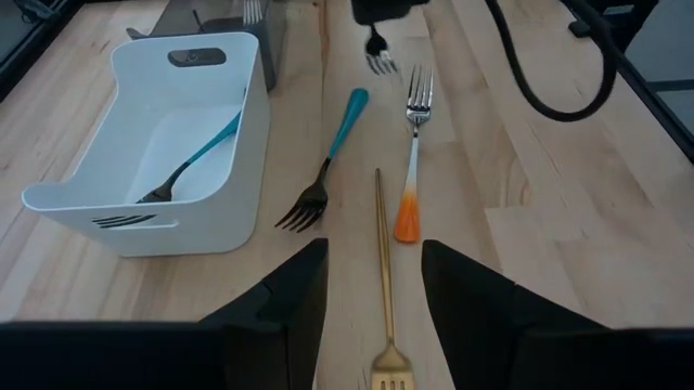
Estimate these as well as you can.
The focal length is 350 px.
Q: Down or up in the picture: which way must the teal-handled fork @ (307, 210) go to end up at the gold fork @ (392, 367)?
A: Down.
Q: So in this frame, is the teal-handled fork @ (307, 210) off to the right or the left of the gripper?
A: Left.
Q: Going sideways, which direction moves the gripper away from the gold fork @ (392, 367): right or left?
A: Left.
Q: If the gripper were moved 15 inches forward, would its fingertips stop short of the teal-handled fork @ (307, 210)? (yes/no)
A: No.
